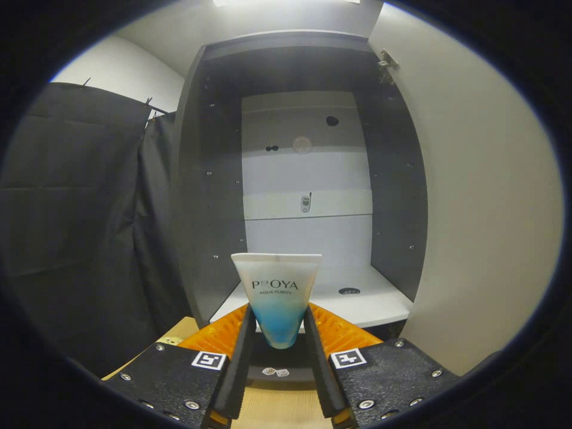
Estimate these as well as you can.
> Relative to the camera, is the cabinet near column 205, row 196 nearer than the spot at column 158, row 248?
yes
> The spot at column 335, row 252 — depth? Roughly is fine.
50 centimeters
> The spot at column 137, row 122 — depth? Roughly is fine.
85 centimeters
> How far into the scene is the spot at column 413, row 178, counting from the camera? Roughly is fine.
27 centimeters
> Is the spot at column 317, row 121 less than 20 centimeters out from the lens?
no
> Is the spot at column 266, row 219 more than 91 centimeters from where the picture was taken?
no
